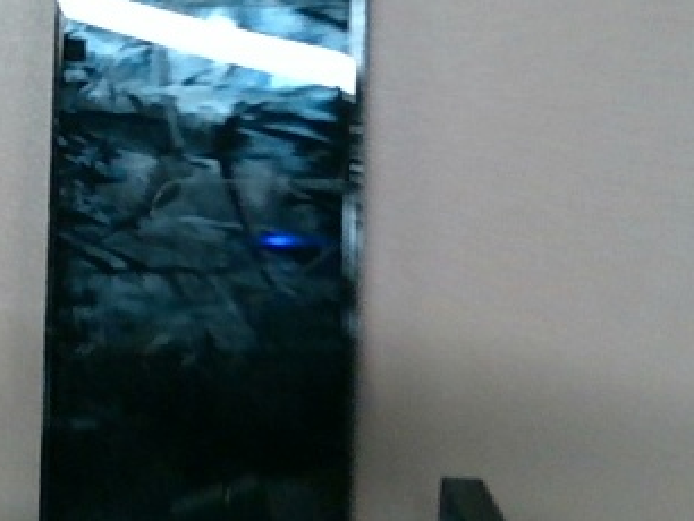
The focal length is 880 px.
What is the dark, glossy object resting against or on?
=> It is on a plain, pinkish-beige surface.
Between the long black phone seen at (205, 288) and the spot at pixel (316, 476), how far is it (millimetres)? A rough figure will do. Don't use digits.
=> Forty-nine millimetres
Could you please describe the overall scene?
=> A dark, glossy, rectangular object resembling a phone lies on a plain, pinkish-beige surface. Its face is covered in smudges and shows a bright white band of reflected light near the top, as well as a small blue glow. A dark tip, probably part of the gripper, enters the view at the bottom edge.
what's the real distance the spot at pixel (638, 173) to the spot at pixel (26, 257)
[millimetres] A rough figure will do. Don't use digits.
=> One hundred forty-eight millimetres
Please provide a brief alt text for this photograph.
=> Smudged, glossy black device on a plain surface
